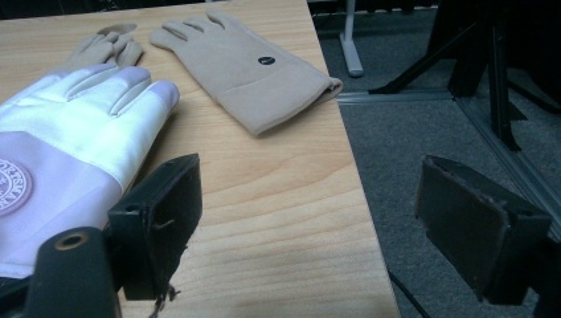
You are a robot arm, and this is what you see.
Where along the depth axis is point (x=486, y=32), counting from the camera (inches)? 40.2 inches
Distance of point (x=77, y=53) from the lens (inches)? 11.3 inches
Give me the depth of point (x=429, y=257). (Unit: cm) 78.1 centimetres
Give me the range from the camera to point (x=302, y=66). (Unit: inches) 9.1 inches
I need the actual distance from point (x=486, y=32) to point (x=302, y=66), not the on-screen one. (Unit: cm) 113.4 centimetres
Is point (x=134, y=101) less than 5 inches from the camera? no
